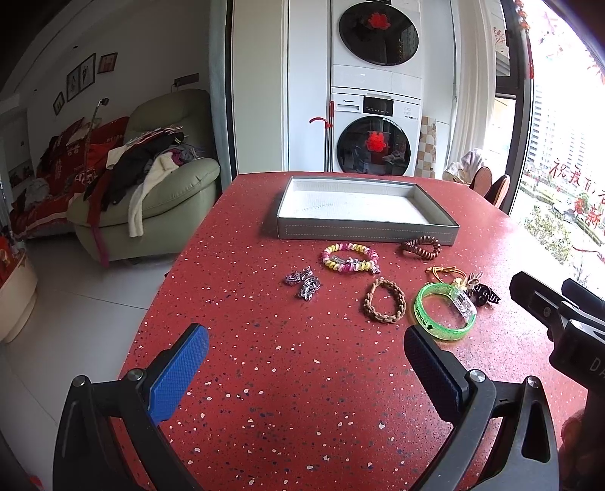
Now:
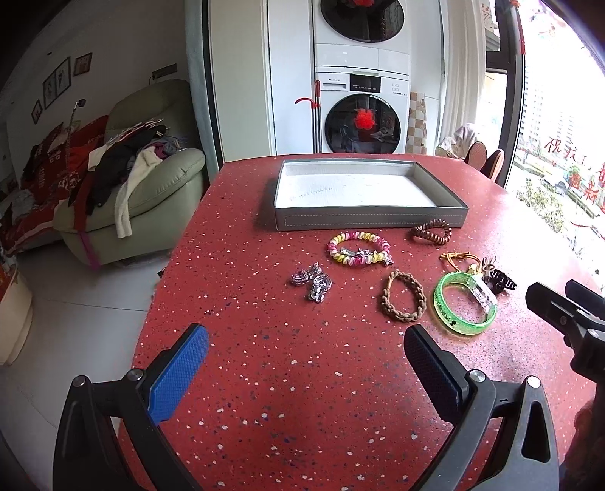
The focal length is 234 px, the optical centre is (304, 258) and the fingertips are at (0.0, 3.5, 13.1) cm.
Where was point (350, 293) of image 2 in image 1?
[336, 295]
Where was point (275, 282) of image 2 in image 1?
[271, 281]
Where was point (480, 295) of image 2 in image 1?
[461, 305]
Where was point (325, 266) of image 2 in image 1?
[317, 271]
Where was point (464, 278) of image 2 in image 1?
[447, 289]
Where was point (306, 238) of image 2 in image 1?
[304, 246]
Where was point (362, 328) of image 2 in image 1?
[343, 325]
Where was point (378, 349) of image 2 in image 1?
[355, 344]
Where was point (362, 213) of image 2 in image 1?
[358, 227]
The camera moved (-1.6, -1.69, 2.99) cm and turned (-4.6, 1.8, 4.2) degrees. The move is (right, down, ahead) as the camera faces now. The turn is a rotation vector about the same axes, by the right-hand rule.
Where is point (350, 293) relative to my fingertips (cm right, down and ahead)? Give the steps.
Match in image 1: (336, 295)
Lens distortion: small
Without the rotation = (336, 295) rotated by (4.6, -1.8, -4.2) degrees = (330, 274)
Shift in x = 330 - 350 = -20 px
Pixels from centre = 330 - 304 = 26 px
Depth = (focal length × move right - pixels from centre × move ahead) / shift = (234 × (-1.6) - 26 × 2.99) / (-20) = (-374.4 - 77.74) / (-20) = -452.14 / (-20) = 22.6 cm
Right of the camera = (x - centre x) × depth / focal length = (350 - 304) × 22.6 / 234 = 4.4 cm
Down from the camera = (y - centre y) × depth / focal length = (293 - 258) × 22.6 / 234 = 3.4 cm
From the fingertips = (right, down, depth) - fingertips = (4.4, 3.4, 22.6) - (0.0, 3.5, 13.1) = (4.4, -0.1, 9.5) cm
If I closed now, would that point be between the fingertips? no
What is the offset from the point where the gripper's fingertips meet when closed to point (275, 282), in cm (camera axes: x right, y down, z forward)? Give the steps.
Match in image 1: (271, 281)
Lens distortion: small
Without the rotation = (271, 281) rotated by (4.6, -1.8, -4.2) degrees = (265, 265)
Shift in y = 265 - 282 = -17 px
Pixels from centre = 265 - 258 = 7 px
Depth = (focal length × move down - pixels from centre × move ahead) / shift = (234 × (-1.69) - 7 × 2.99) / (-17) = (-395.46 - 20.93) / (-17) = -416.39 / (-17) = 24.5 cm
Right of the camera = (x - centre x) × depth / focal length = (275 - 304) × 24.5 / 234 = -3.0 cm
Down from the camera = (y - centre y) × depth / focal length = (282 - 258) × 24.5 / 234 = 2.5 cm
From the fingertips = (right, down, depth) - fingertips = (-3.0, 2.5, 24.5) - (0.0, 3.5, 13.1) = (-3.0, -1.0, 11.4) cm
If I closed now, would that point be between the fingertips? no
